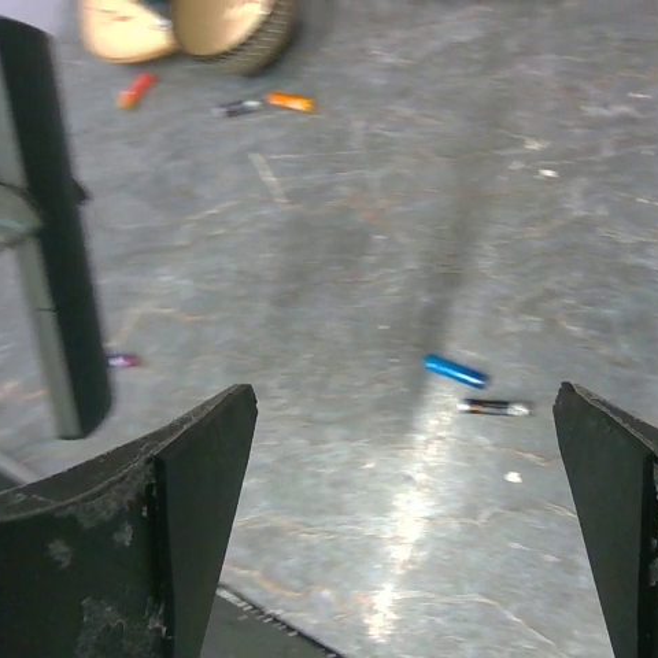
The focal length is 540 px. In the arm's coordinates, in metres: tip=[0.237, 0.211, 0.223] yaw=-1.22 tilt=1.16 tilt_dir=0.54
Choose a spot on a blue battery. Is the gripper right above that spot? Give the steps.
Blue battery: pixel (435, 363)
Where the gripper would land: (535, 431)
Offset right in the image ~ -0.062 m
Offset up in the image ~ 0.046 m
Image right, in the arm's axes = (cos(yaw), sin(yaw)) = (cos(-1.22), sin(-1.22)) = (0.344, -0.939)
Image up, in the arm's axes = (-sin(yaw), cos(yaw)) = (0.939, 0.344)
Move = offset right * image right + offset up * image up = -0.062 * (0.344, -0.939) + 0.046 * (0.939, 0.344) = (0.022, 0.074) m
Target = tip + move = (0.237, 0.211) + (0.022, 0.074) = (0.259, 0.285) m
Length of the move = sqrt(0.022**2 + 0.074**2) = 0.077 m
Lined up (within 0.02 m)? 0.077 >= 0.02, so no
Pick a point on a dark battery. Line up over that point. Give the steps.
Dark battery: pixel (487, 407)
Where the gripper would land: (535, 431)
Offset right in the image ~ -0.028 m
Offset up in the image ~ 0.016 m
Image right, in the arm's axes = (cos(yaw), sin(yaw)) = (cos(-1.22), sin(-1.22)) = (0.344, -0.939)
Image up, in the arm's axes = (-sin(yaw), cos(yaw)) = (0.939, 0.344)
Move = offset right * image right + offset up * image up = -0.028 * (0.344, -0.939) + 0.016 * (0.939, 0.344) = (0.005, 0.032) m
Target = tip + move = (0.237, 0.211) + (0.005, 0.032) = (0.242, 0.243) m
Length of the move = sqrt(0.005**2 + 0.032**2) = 0.032 m
Already lined up (within 0.02 m)? 0.032 >= 0.02, so no
